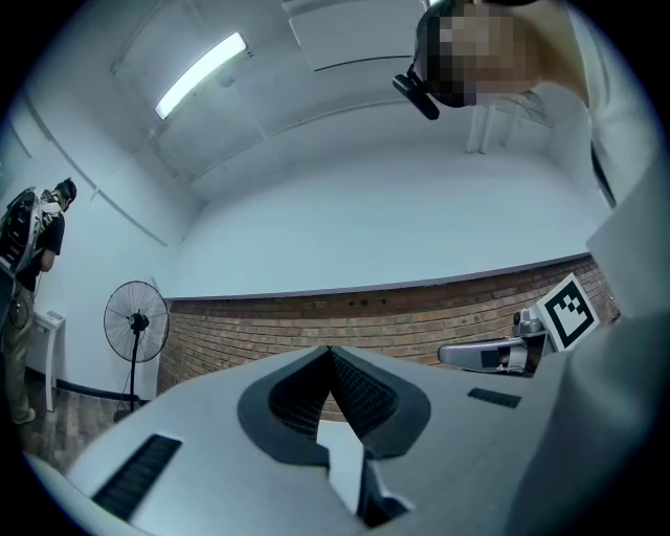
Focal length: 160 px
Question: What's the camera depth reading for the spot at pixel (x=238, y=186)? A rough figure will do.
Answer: 2.2 metres

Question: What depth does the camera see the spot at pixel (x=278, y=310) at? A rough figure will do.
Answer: 1.1 metres

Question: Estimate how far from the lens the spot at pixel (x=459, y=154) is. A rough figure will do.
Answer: 1.3 metres

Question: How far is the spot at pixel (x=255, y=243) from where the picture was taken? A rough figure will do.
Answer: 1.3 metres

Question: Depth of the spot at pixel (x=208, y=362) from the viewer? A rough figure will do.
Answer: 1.1 metres

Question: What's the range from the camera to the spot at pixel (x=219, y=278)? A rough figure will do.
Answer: 1.3 metres

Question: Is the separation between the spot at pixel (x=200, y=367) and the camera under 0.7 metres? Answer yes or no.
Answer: No

